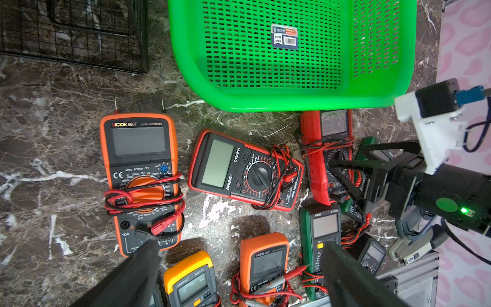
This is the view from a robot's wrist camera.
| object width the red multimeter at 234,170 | 3.3 inches |
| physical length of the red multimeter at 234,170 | 7.2 inches |
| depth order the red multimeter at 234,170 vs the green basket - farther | The green basket |
